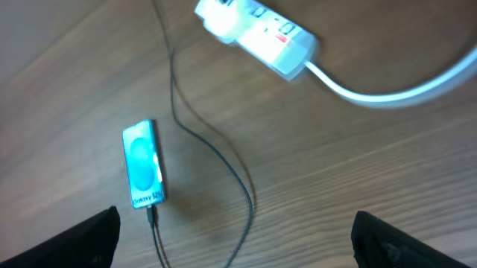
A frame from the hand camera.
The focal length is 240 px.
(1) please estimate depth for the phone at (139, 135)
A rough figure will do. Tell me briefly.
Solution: About 43 centimetres from the camera.
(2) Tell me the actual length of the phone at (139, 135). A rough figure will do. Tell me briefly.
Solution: Around 14 centimetres, longest side.
